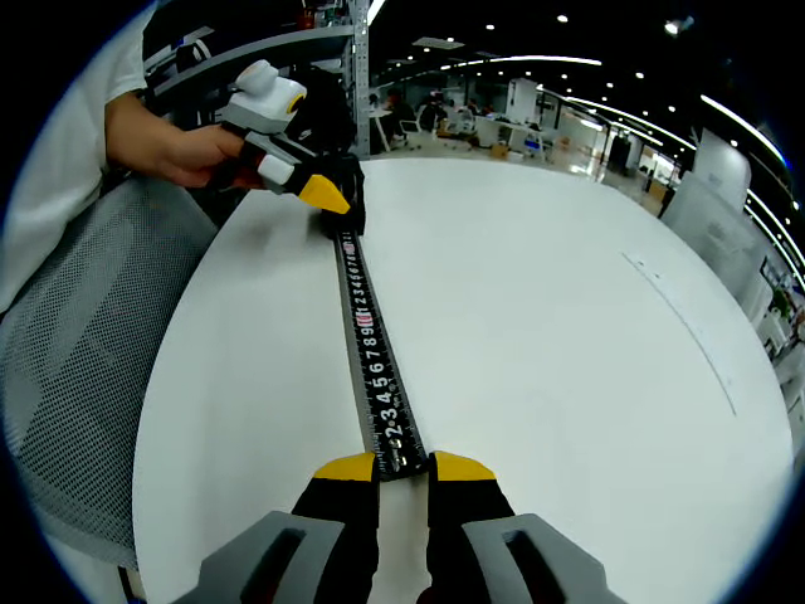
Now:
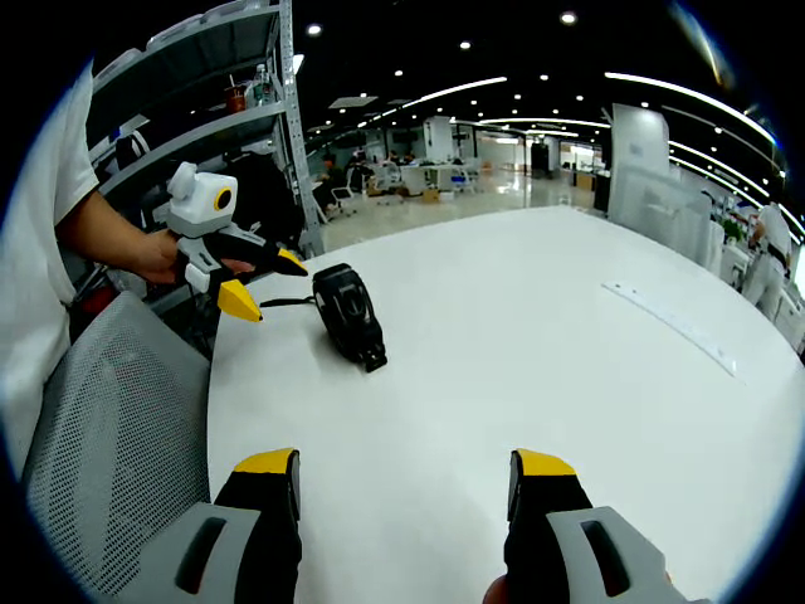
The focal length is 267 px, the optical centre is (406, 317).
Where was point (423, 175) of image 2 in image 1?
[497, 130]
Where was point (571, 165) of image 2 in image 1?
[649, 171]
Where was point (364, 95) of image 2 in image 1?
[451, 39]
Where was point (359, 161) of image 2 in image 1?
[434, 101]
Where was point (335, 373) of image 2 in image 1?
[313, 245]
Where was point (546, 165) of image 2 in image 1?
[624, 161]
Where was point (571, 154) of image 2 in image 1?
[652, 160]
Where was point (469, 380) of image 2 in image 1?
[430, 277]
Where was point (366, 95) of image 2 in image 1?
[453, 40]
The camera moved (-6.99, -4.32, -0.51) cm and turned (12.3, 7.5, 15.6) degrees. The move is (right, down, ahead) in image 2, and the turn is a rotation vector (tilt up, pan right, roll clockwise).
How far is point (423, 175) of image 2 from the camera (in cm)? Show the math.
Same point in image 1: (497, 130)
Lens distortion: too large to triangulate
Depth by eye ≈ 423.3 cm
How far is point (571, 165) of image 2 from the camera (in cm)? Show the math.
Same point in image 1: (649, 171)
Lens distortion: too large to triangulate
Depth by eye ≈ 415.4 cm
